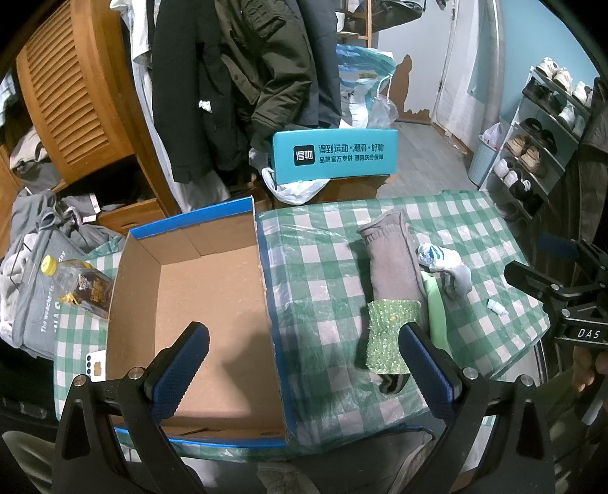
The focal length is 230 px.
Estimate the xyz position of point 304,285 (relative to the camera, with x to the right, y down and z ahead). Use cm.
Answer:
(0.2, 4.6, 36.2)

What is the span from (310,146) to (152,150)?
53.4 cm

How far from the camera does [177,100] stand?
0.404 m

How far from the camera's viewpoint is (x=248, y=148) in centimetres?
59.9

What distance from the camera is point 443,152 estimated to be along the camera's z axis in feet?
4.232

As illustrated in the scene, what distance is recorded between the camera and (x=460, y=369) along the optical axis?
2.50 inches

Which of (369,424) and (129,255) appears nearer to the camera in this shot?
(369,424)

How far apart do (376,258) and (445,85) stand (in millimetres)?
1837

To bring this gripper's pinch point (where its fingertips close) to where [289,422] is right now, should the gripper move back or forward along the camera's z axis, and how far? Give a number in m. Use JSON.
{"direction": "forward", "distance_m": 0.054}

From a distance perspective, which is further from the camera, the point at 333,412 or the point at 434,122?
the point at 434,122

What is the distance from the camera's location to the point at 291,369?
289mm

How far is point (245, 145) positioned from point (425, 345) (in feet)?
2.074

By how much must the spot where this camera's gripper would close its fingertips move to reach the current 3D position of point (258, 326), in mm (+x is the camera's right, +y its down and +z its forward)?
(-65, 70, 199)

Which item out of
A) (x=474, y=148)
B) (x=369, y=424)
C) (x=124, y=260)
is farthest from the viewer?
(x=474, y=148)

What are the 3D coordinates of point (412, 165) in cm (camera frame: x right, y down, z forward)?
(63.9, -53.0, 117.5)

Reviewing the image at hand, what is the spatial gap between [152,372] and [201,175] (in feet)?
1.969

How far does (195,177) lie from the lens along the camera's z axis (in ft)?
1.804

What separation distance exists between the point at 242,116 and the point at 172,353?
0.663 meters

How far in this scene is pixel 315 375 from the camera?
28.6cm

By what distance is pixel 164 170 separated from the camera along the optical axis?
60.1cm

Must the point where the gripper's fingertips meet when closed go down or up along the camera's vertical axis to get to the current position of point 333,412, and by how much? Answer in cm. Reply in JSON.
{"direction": "down", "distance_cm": 17.0}

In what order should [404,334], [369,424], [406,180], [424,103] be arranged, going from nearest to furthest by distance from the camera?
[404,334], [369,424], [406,180], [424,103]

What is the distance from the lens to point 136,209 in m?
0.720

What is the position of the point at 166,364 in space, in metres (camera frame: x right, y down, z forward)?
(-0.050, 0.040, 0.068)

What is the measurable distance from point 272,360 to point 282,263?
0.155 metres

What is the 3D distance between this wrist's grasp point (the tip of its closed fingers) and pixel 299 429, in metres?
0.218

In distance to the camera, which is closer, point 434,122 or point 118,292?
point 118,292
